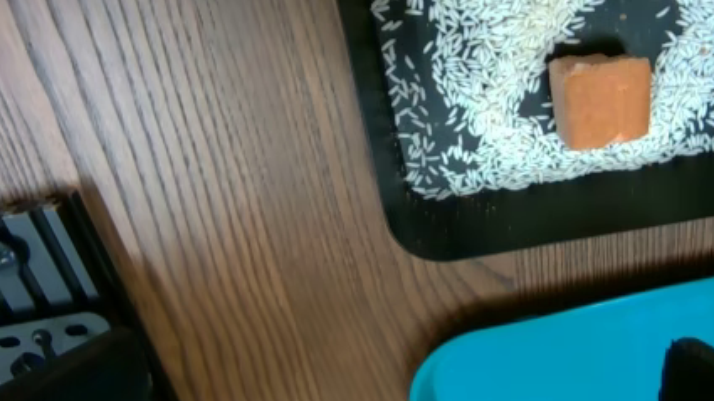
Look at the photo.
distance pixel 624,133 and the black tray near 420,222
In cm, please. Roughly 10.1 cm.
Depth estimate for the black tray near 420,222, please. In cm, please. Roughly 26.4 cm.
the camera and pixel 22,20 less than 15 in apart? Yep.
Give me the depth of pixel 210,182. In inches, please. Roughly 10.5 in.
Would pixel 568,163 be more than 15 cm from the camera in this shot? Yep.
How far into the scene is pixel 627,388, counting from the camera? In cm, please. Roughly 31.8 cm.
